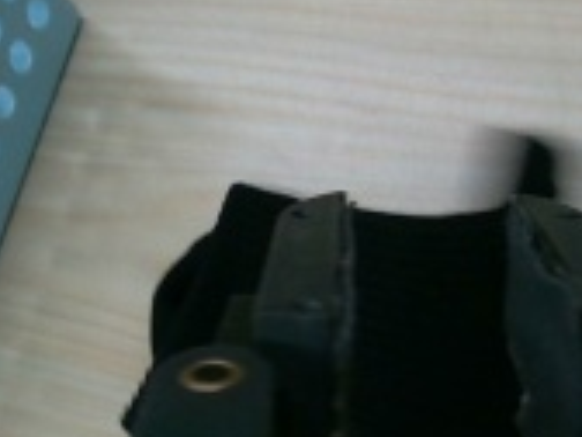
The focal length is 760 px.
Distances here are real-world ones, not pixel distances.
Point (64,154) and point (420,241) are 4.6 inches apart.
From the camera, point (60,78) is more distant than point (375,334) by 2.2 inches.
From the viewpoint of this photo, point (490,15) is 8.4 inches away.
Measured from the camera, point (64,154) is 9.6 inches away.
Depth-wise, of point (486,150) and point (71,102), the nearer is point (486,150).
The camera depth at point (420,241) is 7.8 inches.
